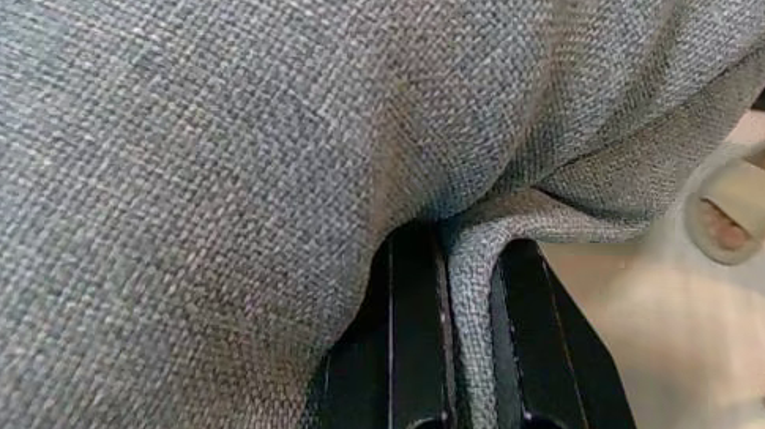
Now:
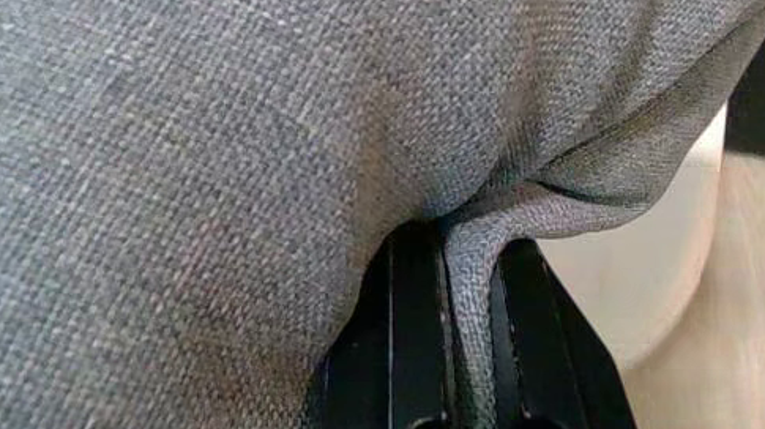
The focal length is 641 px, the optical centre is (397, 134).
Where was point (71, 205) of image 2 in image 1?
moved
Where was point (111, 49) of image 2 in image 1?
moved
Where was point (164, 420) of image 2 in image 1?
moved
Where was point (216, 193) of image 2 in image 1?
moved
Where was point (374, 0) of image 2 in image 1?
moved
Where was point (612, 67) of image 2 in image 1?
moved
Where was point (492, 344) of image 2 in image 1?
on the gripper
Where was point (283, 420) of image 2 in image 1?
moved
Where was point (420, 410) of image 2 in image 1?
on the gripper
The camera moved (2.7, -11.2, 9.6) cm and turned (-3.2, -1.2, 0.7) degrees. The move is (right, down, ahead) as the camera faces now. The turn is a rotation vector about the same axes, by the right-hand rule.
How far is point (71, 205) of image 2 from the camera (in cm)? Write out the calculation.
In image 1: it moved, so can't triangulate
Estimated depth ~ 5.5 cm
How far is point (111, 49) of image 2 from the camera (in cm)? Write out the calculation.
In image 1: it moved, so can't triangulate
Estimated depth ~ 5.7 cm
